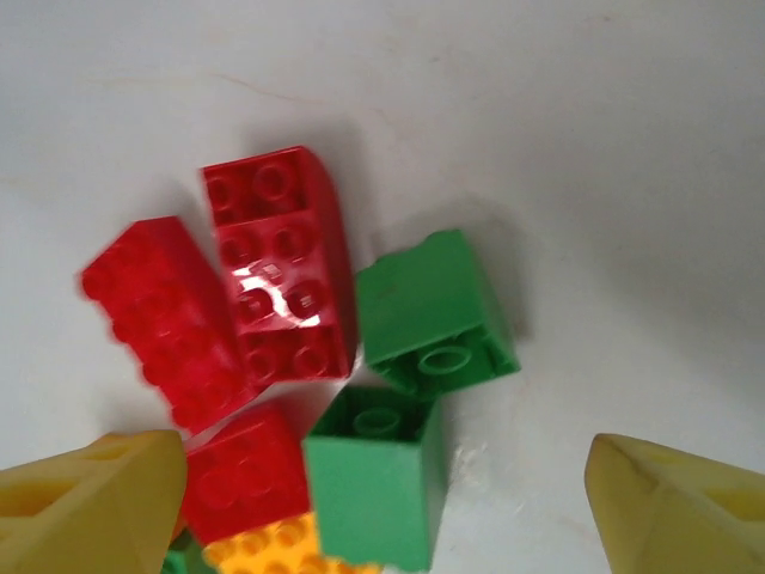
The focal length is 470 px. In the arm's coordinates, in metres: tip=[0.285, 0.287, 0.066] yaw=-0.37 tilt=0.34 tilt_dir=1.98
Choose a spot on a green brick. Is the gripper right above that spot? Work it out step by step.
Green brick: pixel (436, 337)
Spot straight below the gripper: (417, 384)
Gap right in the picture ≈ 0.007 m
Gap up in the picture ≈ 0.019 m
Picture right, in the arm's axes = (cos(yaw), sin(yaw)) = (cos(-0.37), sin(-0.37)) = (0.932, -0.362)
Picture up, in the arm's axes = (-sin(yaw), cos(yaw)) = (0.362, 0.932)
Move = gap right * picture right + gap up * picture up = 0.007 * (0.932, -0.362) + 0.019 * (0.362, 0.932) = (0.013, 0.015) m
Target = tip + move = (0.285, 0.287) + (0.013, 0.015) = (0.298, 0.302) m
Distance to move = sqrt(0.013^2 + 0.015^2) = 0.01985 m
Lined up (within 0.02 m)? 0.01985 < 0.02, so yes
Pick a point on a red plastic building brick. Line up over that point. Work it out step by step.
Red plastic building brick: pixel (277, 218)
Spot straight below the gripper: (417, 384)
Gap right in the picture ≈ -0.037 m
Gap up in the picture ≈ 0.043 m
Picture right, in the arm's axes = (cos(yaw), sin(yaw)) = (cos(-0.37), sin(-0.37)) = (0.932, -0.362)
Picture up, in the arm's axes = (-sin(yaw), cos(yaw)) = (0.362, 0.932)
Move = gap right * picture right + gap up * picture up = -0.037 * (0.932, -0.362) + 0.043 * (0.362, 0.932) = (-0.019, 0.053) m
Target = tip + move = (0.285, 0.287) + (-0.019, 0.053) = (0.266, 0.340) m
Distance to move = sqrt((-0.019)^2 + 0.053^2) = 0.056 m
Already lined up (within 0.02 m)? 0.056 >= 0.02, so no
